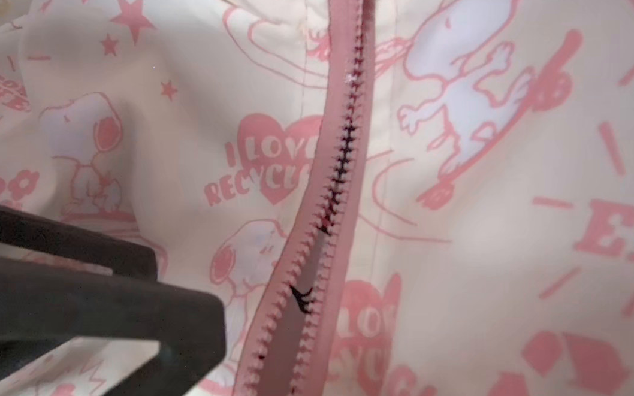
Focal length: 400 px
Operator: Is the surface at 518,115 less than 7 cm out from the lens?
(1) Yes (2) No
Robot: (2) No
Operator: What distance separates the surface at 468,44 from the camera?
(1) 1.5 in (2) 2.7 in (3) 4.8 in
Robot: (3) 4.8 in
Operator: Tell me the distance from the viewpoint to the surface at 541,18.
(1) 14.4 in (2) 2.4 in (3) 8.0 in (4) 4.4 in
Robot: (4) 4.4 in
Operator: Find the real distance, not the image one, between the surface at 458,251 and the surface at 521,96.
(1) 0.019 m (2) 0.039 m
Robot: (2) 0.039 m
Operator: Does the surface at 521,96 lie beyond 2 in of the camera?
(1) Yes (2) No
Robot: (1) Yes
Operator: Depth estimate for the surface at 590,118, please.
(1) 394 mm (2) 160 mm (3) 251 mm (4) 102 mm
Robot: (4) 102 mm
